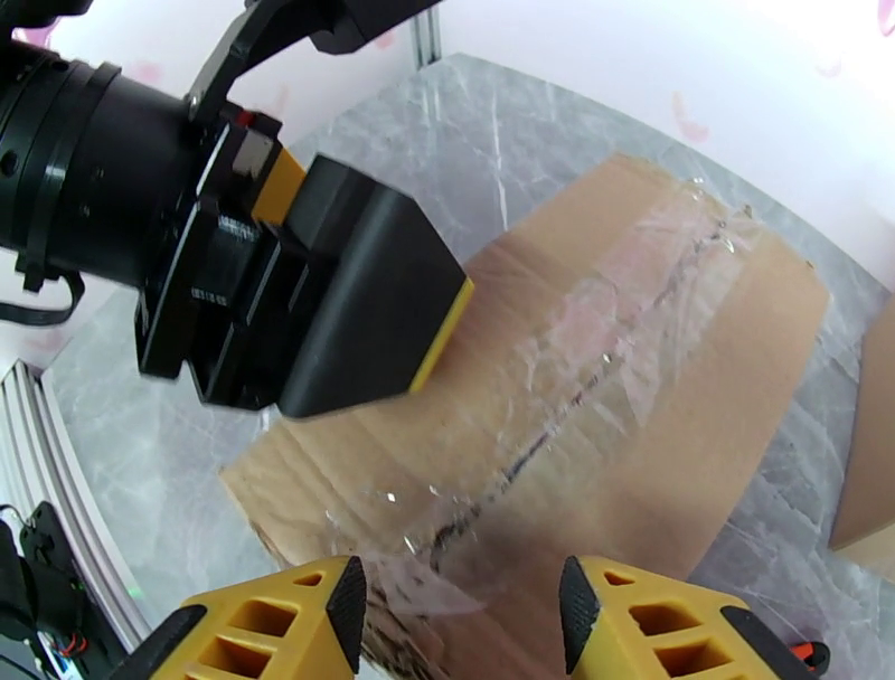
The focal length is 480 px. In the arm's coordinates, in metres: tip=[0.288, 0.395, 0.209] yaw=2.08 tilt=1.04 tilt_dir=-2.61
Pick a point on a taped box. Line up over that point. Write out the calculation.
Taped box: at (601, 407)
Going straight down, the gripper lands at: (473, 581)
Offset right in the image: about 0.039 m
Offset up in the image: about 0.050 m
Image right, in the arm's axes = (cos(yaw), sin(yaw)) = (cos(2.08), sin(2.08)) = (-0.487, 0.873)
Image up, in the arm's axes = (-sin(yaw), cos(yaw)) = (-0.873, -0.487)
Move = offset right * image right + offset up * image up = 0.039 * (-0.487, 0.873) + 0.050 * (-0.873, -0.487) = (-0.063, 0.010) m
New position = tip + move = (0.288, 0.395) + (-0.063, 0.010) = (0.225, 0.405) m
Distance to move = sqrt((-0.063)^2 + 0.010^2) = 0.064 m
Lined up before moving (within 0.02 m)? 0.064 >= 0.02, so no
